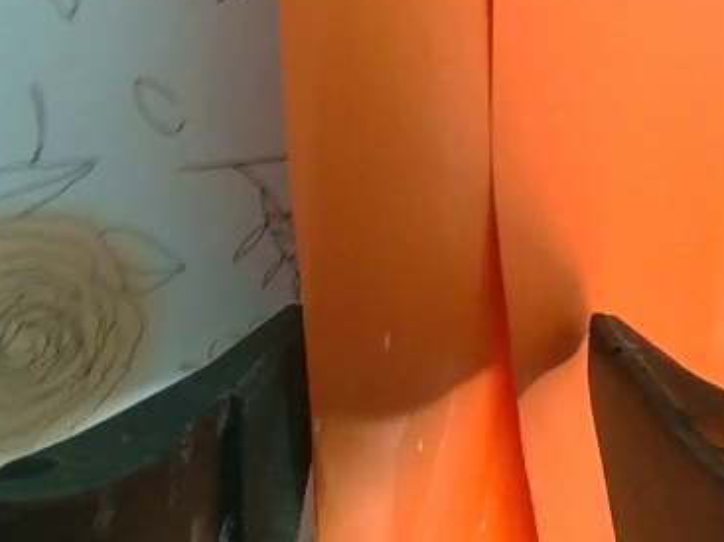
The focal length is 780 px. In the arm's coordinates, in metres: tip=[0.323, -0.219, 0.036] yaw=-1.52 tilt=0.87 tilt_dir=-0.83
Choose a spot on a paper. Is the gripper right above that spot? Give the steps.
Paper: at (56, 227)
Going straight down, the gripper lands at: (452, 325)
Error right in the image ≈ -0.061 m
Error up in the image ≈ 0.028 m
Image right, in the arm's axes = (cos(yaw), sin(yaw)) = (cos(-1.52), sin(-1.52)) = (0.051, -0.999)
Image up, in the arm's axes = (-sin(yaw), cos(yaw)) = (0.999, 0.051)
Move = error right × image right + error up × image up = -0.061 × (0.051, -0.999) + 0.028 × (0.999, 0.051) = (0.025, 0.062) m
New position = tip + move = (0.323, -0.219) + (0.025, 0.062) = (0.348, -0.157) m
Length of the move = √(0.025² + 0.062²) = 0.067 m
Lined up (within 0.02 m)? 0.067 ≥ 0.02, so no
